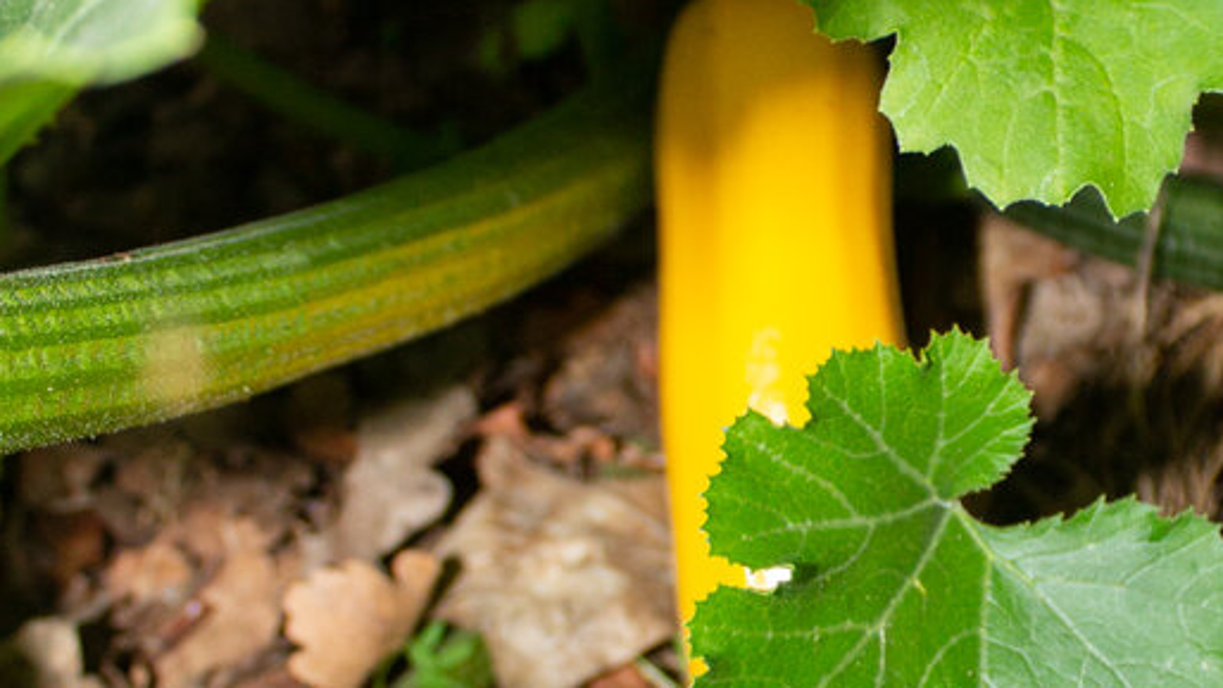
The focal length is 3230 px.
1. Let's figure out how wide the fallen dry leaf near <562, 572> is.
About 42 mm.
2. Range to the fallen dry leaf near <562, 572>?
About 590 mm.
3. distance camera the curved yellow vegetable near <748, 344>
About 538 mm.
